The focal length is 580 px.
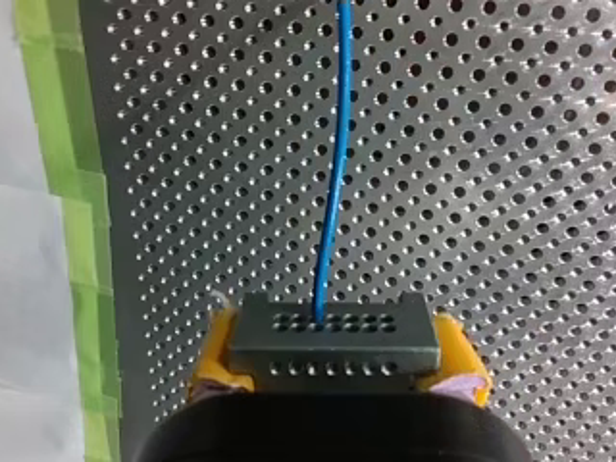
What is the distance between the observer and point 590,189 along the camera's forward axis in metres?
0.386

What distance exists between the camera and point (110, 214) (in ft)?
1.571

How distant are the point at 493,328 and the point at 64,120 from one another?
14.42 inches

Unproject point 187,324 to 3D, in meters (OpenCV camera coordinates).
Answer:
(-0.106, 0.082, 0.511)

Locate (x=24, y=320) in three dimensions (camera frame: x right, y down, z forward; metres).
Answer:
(-0.270, 0.086, 0.561)

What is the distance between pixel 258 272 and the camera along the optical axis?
47.5 cm

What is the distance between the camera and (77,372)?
1.866 ft

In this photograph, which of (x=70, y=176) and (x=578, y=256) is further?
(x=70, y=176)

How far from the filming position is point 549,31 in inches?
13.85

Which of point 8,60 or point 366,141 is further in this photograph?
point 8,60

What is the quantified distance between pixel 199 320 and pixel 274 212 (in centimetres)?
13.0

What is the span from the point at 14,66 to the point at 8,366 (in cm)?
31.7

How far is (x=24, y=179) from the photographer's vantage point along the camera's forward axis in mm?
484

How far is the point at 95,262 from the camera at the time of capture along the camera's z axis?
0.504 metres

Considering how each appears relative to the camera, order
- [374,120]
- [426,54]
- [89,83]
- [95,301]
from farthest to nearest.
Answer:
[95,301] > [89,83] > [374,120] > [426,54]

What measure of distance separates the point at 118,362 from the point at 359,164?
0.306m

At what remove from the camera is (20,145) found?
47.0 cm
